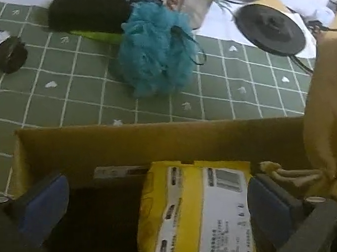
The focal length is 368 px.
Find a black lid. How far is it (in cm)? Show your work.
Pixel: (270, 22)
Edge pixels: (234, 12), (305, 47)
Size in pixels = sqrt((305 - 234)**2 + (47 - 12)**2) = 79 px
Physical size ~ 15.3 cm
Depth = focal length * physical size / size in pixels = 368 * 15.3 / 79 = 71.3 cm
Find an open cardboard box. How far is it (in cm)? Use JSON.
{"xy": [162, 140], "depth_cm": 28.0}
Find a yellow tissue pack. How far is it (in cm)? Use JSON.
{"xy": [201, 216], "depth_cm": 22.7}
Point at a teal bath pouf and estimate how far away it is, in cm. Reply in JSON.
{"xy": [157, 51], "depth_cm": 44.6}
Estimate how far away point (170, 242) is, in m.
0.21
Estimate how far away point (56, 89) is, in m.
0.47
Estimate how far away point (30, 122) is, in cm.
42.7
